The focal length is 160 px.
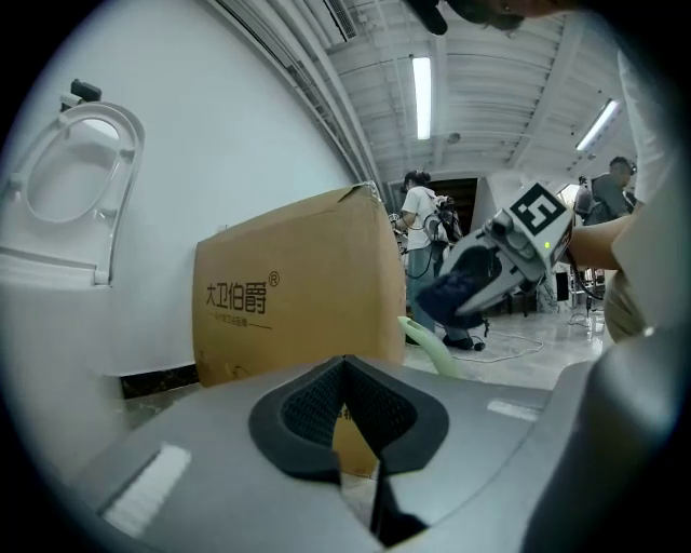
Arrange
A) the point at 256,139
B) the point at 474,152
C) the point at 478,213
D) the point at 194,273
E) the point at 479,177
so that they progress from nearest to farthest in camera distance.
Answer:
1. the point at 194,273
2. the point at 256,139
3. the point at 474,152
4. the point at 479,177
5. the point at 478,213

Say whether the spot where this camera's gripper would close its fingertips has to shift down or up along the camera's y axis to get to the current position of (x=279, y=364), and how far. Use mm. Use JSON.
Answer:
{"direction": "down", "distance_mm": 147}

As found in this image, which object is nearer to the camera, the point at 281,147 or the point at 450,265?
the point at 450,265

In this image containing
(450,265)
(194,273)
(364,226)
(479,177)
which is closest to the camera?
(450,265)

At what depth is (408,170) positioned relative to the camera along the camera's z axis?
273.6 cm

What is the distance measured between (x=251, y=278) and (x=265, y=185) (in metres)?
0.908

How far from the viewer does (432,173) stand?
8.310 feet

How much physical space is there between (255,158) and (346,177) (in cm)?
187.9

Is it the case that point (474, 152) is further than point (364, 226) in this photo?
Yes

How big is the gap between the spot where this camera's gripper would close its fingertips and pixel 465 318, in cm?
17.0

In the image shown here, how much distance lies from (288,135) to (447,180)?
10.327ft

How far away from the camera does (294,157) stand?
124.1 centimetres

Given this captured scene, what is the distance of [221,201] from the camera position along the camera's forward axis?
2.279ft

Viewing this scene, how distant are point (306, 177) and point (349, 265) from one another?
150.5 centimetres

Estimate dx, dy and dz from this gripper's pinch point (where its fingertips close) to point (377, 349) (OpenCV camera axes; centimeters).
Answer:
(5.1, 7.5, 15.3)

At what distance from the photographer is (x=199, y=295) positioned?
0.519 metres

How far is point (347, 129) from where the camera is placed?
1.673 meters

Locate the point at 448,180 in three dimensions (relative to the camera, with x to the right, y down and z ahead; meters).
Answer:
(2.176, -1.944, 2.740)

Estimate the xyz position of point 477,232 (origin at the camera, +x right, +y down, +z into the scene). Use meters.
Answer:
(0.193, -0.061, 0.191)

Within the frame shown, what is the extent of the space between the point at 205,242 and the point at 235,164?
560mm

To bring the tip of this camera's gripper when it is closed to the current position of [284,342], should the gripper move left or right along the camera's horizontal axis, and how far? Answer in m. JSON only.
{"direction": "left", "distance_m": 0.133}

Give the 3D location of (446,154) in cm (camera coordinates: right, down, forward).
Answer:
(189.5, -220.4, 228.6)

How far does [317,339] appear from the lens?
296 mm

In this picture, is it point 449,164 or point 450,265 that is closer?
point 450,265

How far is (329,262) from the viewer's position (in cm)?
30.2

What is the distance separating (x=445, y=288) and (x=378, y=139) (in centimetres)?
296.9

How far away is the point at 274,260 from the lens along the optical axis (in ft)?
1.148
